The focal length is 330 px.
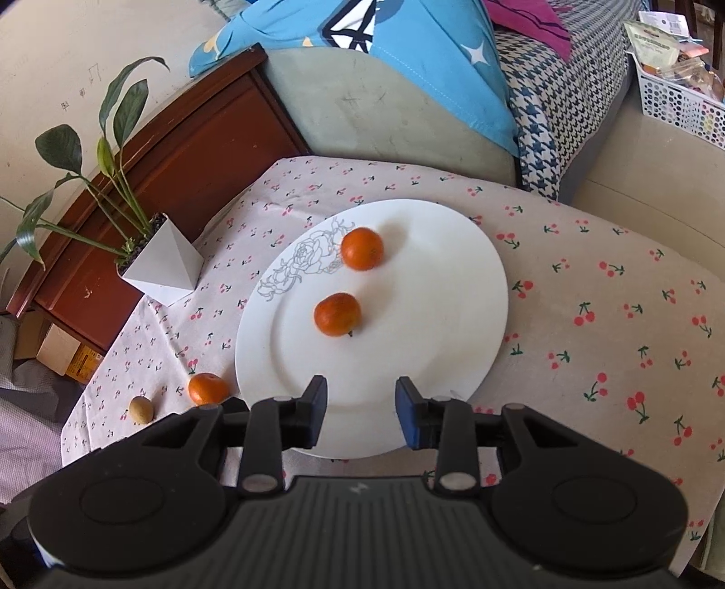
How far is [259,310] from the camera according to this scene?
10.85 inches

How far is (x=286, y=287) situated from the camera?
0.28 m

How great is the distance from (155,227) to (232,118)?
0.18 m

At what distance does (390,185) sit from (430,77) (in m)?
0.11

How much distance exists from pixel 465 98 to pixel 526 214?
11.8 cm

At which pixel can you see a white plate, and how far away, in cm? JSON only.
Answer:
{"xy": [430, 289], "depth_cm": 22.5}

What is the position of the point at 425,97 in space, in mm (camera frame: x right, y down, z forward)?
(63, -194, 269)

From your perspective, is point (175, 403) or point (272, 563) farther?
point (175, 403)

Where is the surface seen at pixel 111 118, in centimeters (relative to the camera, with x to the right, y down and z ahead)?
(-56.2, -42.7, 53.0)

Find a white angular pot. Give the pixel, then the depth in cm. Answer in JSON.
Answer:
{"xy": [165, 267], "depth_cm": 33.9}

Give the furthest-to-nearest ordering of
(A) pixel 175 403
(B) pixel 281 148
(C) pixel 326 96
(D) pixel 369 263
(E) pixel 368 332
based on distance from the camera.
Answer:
1. (B) pixel 281 148
2. (C) pixel 326 96
3. (A) pixel 175 403
4. (D) pixel 369 263
5. (E) pixel 368 332

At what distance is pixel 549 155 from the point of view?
316mm

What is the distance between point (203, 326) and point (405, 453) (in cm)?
24.4

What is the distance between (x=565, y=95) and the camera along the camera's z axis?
35.2cm

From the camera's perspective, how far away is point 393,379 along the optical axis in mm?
201

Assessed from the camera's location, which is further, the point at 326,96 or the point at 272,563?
the point at 326,96

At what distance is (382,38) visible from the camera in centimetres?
23.3

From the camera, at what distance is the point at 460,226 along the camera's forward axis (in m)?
0.23

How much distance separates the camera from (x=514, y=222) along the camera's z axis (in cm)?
22.8
